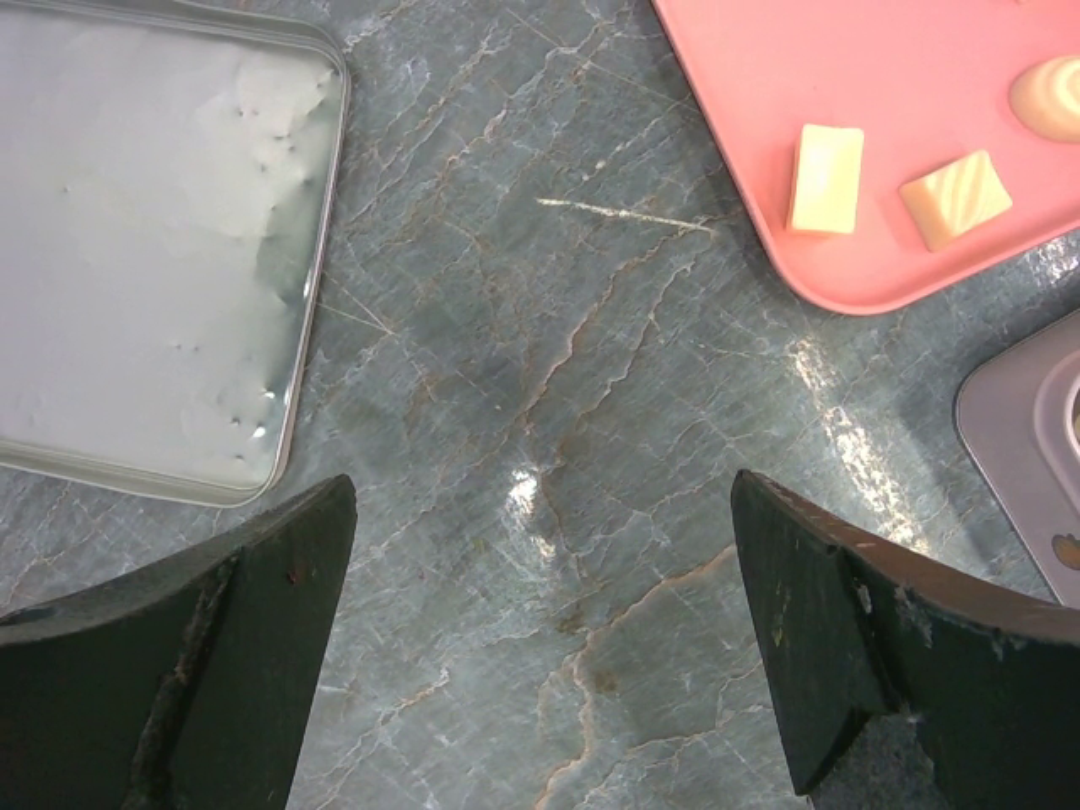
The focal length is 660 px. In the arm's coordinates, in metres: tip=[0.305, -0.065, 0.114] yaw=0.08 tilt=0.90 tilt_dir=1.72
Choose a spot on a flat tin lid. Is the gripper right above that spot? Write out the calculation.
Flat tin lid: pixel (135, 253)
Going straight down, the gripper lands at: (571, 461)
Offset right in the picture ≈ -0.171 m
Offset up in the picture ≈ 0.082 m
Picture right, in the arm's axes = (cos(yaw), sin(yaw)) = (cos(0.08), sin(0.08)) = (0.997, 0.080)
Picture up, in the arm's axes = (-sin(yaw), cos(yaw)) = (-0.080, 0.997)
Move = offset right * picture right + offset up * picture up = -0.171 * (0.997, 0.080) + 0.082 * (-0.080, 0.997) = (-0.177, 0.068) m
Target = tip + move = (0.305, -0.065) + (-0.177, 0.068) = (0.128, 0.003) m
Length of the move = sqrt((-0.177)^2 + 0.068^2) = 0.190 m
Lined up (within 0.02 m)? 0.190 >= 0.02, so no
